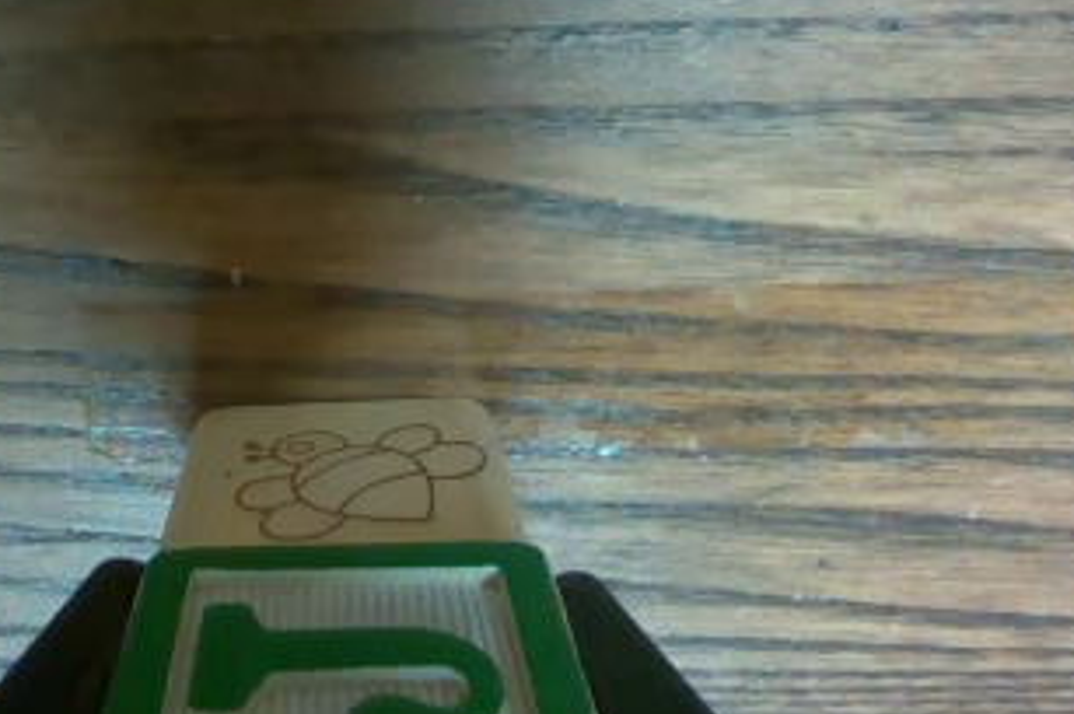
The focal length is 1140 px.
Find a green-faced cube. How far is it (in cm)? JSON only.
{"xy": [348, 705], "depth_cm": 6.9}
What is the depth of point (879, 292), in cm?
11.5
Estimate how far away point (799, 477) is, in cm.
12.0
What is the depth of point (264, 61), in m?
0.107
